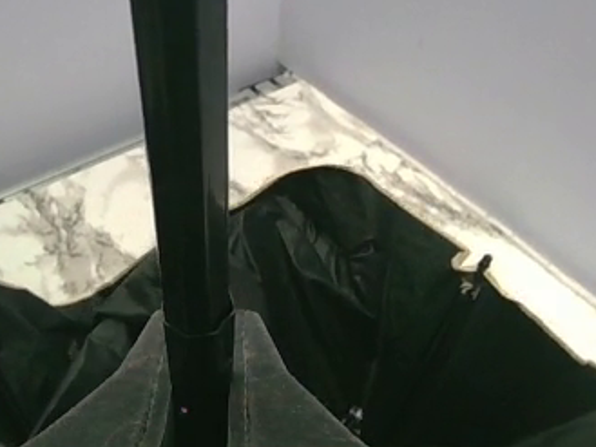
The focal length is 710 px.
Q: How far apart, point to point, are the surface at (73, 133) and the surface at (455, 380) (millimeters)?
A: About 593 mm.
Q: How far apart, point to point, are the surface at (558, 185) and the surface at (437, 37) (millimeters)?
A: About 181 mm.
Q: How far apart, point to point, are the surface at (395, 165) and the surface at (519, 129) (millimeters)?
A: About 153 mm.
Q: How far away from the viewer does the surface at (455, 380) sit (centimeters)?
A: About 30.8 cm.
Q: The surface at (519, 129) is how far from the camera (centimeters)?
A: About 66.7 cm.
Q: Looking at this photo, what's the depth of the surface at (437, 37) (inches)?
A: About 27.5 in.
